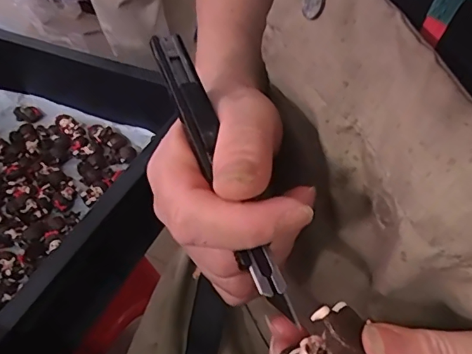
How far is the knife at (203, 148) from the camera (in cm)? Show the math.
Opposite edges: (168, 36), (284, 315)
True size parallel to the image plane ≈ 12.5 cm
Size in the image = √((284 − 168)² + (315 − 36)²) = 302 px
Focal length ≈ 480 px
Distance = focal length × true size ÷ size in the image = 480 × 12.5 ÷ 302 = 19.9 cm
